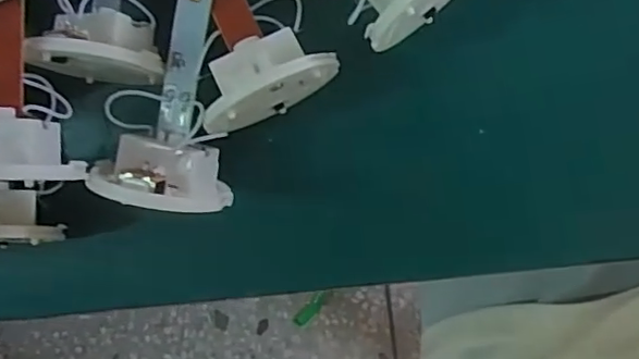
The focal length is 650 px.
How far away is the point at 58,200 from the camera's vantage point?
0.195 meters

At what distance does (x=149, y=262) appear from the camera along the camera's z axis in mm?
190

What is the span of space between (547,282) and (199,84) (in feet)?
0.638

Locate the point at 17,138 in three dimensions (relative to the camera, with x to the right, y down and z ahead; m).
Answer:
(-0.070, -0.010, 0.151)

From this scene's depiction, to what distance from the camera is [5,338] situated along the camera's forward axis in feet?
3.327

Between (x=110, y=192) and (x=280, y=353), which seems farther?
(x=280, y=353)

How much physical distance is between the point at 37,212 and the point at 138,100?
46 mm

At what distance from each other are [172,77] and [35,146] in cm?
4.0

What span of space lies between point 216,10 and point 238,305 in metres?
0.845

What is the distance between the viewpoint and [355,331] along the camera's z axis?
3.166 ft

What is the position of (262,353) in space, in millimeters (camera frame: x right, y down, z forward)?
(-84, 259, 975)

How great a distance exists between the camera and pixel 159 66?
0.571 ft

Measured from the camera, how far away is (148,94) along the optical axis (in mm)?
174

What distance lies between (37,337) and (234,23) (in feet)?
3.240

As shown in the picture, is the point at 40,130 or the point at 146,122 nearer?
the point at 40,130

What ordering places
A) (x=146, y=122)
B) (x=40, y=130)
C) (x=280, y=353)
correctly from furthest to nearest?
1. (x=280, y=353)
2. (x=146, y=122)
3. (x=40, y=130)

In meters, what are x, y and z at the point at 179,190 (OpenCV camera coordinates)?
(-0.037, 0.003, 0.171)

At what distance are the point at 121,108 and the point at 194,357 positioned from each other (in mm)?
867

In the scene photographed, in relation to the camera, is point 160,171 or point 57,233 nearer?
point 160,171

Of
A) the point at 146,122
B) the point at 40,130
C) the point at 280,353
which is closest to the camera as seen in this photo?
the point at 40,130

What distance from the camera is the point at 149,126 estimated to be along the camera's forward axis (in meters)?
0.178

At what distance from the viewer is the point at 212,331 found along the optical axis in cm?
97.6

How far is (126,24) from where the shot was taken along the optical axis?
0.561ft
